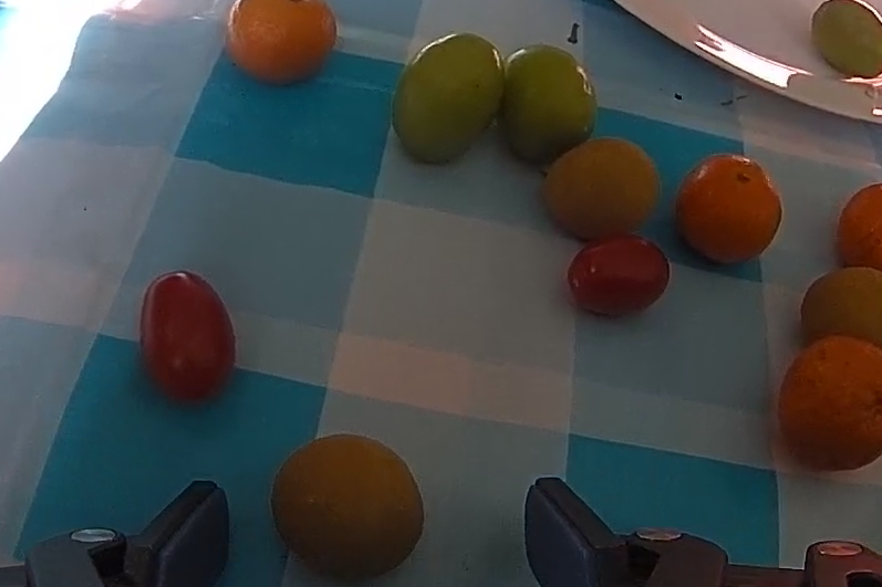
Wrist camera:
The breadth of the brownish fruit is about 3 centimetres.
